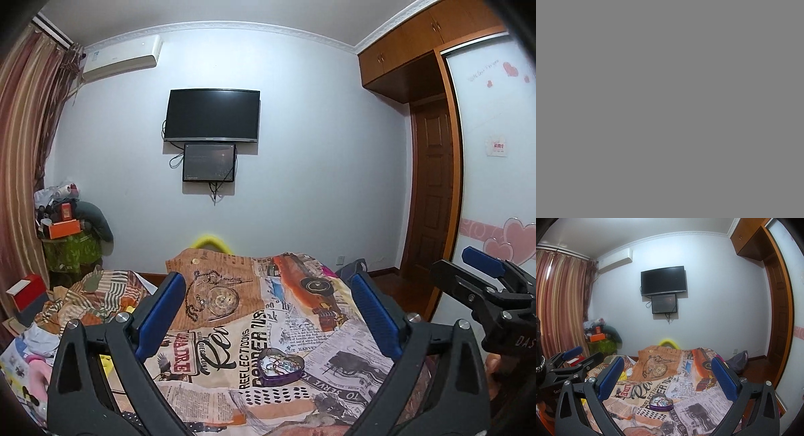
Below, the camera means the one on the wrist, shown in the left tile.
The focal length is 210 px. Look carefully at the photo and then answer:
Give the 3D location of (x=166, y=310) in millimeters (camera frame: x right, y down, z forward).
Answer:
(-51, 47, 85)

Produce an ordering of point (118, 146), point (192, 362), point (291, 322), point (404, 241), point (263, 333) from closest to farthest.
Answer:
point (192, 362) < point (263, 333) < point (291, 322) < point (118, 146) < point (404, 241)

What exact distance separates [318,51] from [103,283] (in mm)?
2546

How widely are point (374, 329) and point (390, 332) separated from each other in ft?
0.050

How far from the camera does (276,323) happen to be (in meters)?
0.526

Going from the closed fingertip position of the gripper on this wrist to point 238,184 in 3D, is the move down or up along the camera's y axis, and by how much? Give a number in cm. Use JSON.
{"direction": "up", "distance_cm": 28.3}

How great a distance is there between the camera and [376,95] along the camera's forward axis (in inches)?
67.18

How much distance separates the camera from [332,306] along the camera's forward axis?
2.445ft

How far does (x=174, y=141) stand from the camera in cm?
138.4

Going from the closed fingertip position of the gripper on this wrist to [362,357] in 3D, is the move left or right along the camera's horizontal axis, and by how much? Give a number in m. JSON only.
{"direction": "right", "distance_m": 0.218}

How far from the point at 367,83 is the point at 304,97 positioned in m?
0.731

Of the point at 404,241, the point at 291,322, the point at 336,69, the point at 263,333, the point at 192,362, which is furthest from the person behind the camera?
the point at 404,241

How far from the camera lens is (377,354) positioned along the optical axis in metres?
0.364

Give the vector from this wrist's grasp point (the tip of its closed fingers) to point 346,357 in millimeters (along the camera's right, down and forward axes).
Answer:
(182, 296, 241)

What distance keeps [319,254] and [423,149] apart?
5.230ft

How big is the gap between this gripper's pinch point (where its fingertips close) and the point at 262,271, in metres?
0.893

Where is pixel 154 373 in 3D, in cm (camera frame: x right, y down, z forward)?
(-25.2, 34.4, 29.8)

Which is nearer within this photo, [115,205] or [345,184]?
[115,205]

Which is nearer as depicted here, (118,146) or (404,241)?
(118,146)

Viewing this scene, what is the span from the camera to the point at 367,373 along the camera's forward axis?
29.4cm

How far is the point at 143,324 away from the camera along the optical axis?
6.6 centimetres

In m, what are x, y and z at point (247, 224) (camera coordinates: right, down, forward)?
(-0.174, 0.071, 1.659)

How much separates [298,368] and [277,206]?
1404 mm

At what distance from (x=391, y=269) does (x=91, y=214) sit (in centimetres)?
306.7

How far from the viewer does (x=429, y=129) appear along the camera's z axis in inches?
59.44

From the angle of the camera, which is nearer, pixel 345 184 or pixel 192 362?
pixel 192 362

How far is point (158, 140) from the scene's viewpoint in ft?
4.570
